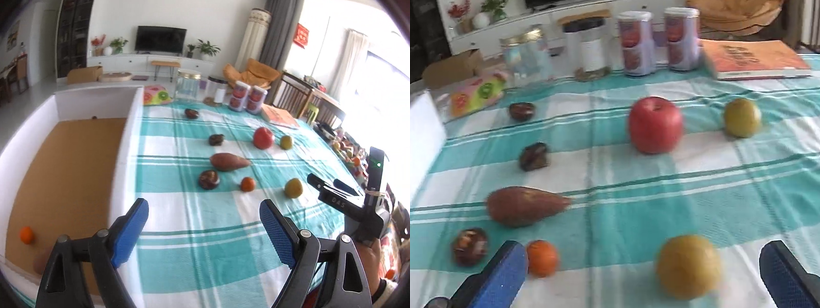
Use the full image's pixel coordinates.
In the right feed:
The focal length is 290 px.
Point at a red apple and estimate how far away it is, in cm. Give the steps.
Location: (655, 125)
Opposite edges: (655, 96), (655, 154)
Span in pixels = 154 - 96 = 58 px
Physical span ≈ 6.6 cm
Depth = focal length × physical span / span in pixels = 290 × 6.6 / 58 = 33.0 cm
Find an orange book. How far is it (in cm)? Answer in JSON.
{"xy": [755, 58], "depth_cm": 50.4}
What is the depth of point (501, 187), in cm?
31.7
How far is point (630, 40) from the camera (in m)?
0.49
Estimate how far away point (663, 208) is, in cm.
27.2
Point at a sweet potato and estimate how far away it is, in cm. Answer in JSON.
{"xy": [525, 206], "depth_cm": 25.1}
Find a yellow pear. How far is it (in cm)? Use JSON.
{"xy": [688, 273], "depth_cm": 18.3}
